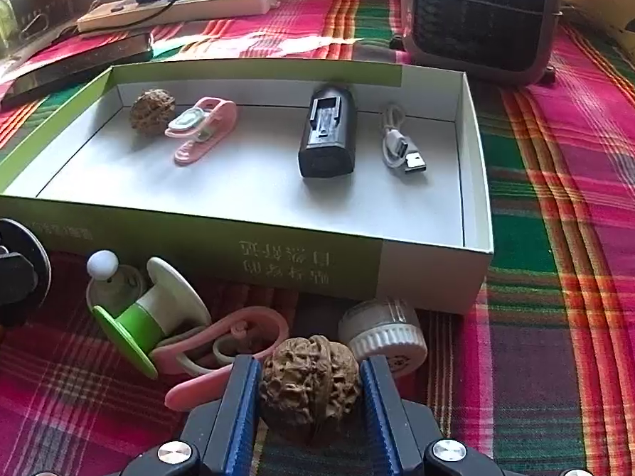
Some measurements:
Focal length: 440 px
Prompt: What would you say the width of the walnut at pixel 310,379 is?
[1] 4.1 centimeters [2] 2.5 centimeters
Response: [2]

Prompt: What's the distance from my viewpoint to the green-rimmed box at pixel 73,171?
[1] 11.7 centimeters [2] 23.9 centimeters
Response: [2]

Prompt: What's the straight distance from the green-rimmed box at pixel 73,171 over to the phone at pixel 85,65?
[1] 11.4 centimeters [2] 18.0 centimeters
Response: [2]

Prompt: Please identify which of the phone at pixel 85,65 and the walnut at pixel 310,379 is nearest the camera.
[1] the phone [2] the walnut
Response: [2]

